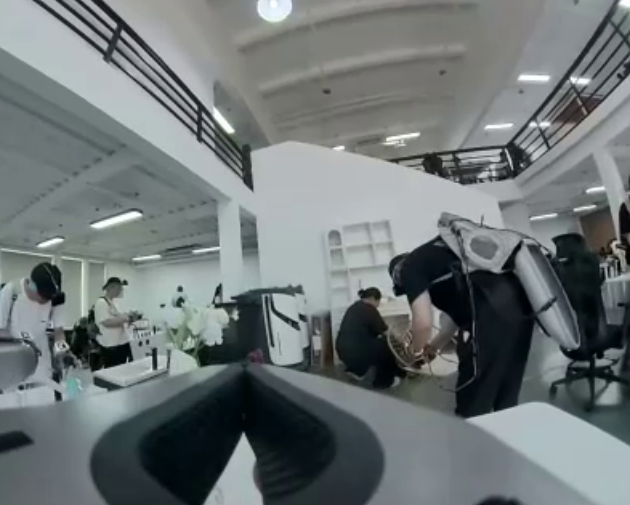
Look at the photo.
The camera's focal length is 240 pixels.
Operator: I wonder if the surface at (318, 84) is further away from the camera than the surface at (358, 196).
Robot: Yes.
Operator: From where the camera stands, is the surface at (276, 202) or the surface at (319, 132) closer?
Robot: The surface at (276, 202).
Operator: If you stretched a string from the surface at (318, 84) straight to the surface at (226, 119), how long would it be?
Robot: 9.1 feet.
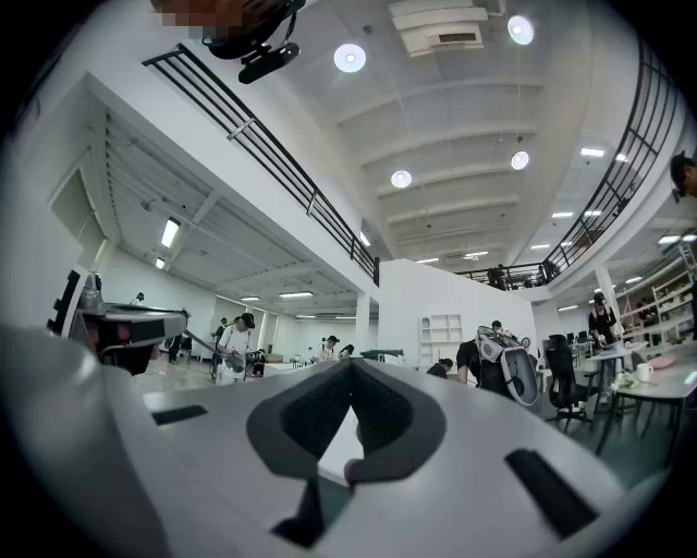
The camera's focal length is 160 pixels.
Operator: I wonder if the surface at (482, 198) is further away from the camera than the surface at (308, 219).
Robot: Yes.
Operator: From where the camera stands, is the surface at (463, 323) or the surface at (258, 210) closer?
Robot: The surface at (258, 210).
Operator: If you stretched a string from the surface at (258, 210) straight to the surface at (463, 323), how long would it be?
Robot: 15.3 feet.
